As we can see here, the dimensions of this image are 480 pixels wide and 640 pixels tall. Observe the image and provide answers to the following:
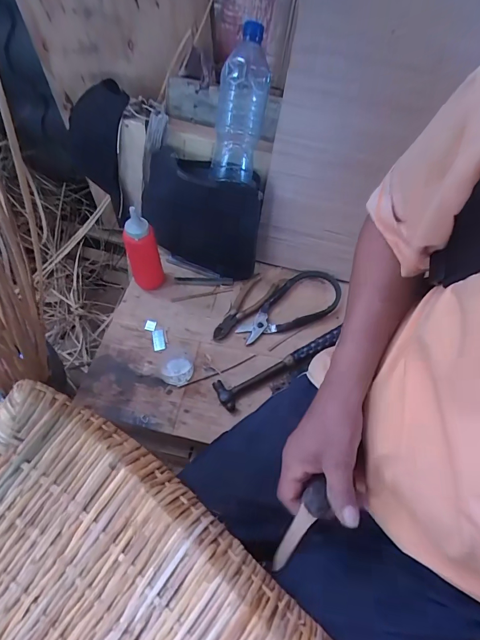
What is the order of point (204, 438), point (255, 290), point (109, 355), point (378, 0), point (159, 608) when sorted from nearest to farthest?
point (159, 608) < point (378, 0) < point (204, 438) < point (109, 355) < point (255, 290)

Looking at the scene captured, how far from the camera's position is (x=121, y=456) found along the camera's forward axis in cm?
37.7

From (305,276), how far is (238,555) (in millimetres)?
491

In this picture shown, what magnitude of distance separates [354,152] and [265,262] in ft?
0.821

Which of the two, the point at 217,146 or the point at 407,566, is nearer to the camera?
the point at 407,566

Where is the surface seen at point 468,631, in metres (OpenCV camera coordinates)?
(0.221, 0.301, 0.339)

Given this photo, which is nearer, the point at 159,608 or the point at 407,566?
the point at 159,608

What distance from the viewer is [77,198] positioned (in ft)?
3.749

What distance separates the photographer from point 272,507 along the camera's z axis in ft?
1.347

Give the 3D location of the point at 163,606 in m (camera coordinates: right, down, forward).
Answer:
(-0.069, 0.261, 0.320)

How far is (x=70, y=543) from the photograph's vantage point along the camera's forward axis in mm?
351

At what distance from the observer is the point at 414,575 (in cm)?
35.3

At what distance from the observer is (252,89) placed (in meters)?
0.551

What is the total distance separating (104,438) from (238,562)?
7.42 inches

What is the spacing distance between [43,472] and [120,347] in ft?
0.881

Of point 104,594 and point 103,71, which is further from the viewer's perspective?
point 103,71

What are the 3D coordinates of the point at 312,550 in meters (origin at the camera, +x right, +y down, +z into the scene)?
(0.077, 0.245, 0.375)

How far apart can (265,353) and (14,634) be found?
1.504 ft

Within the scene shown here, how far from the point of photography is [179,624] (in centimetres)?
31.3

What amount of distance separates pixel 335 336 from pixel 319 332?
42mm

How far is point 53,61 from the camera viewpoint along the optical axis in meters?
0.757

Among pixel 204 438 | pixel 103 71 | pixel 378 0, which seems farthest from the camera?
pixel 103 71

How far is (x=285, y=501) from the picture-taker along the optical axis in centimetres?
32.5
